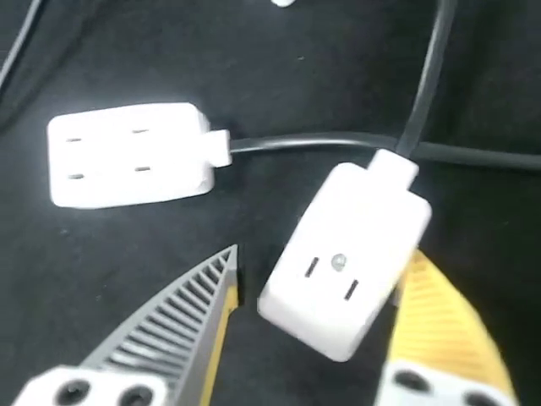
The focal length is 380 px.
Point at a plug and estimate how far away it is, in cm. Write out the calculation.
Position in the image: (357, 234)
Opposite edges: (297, 338), (402, 158)
Size in the image = sqrt((402 - 297)^2 + (338 - 158)^2) = 208 px
Real size ≈ 5.6 cm
Distance = focal length * real size / size in the image = 380 * 5.6 / 208 = 10.2 cm
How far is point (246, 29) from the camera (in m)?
0.129
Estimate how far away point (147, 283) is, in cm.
13.4
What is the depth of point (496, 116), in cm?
11.1
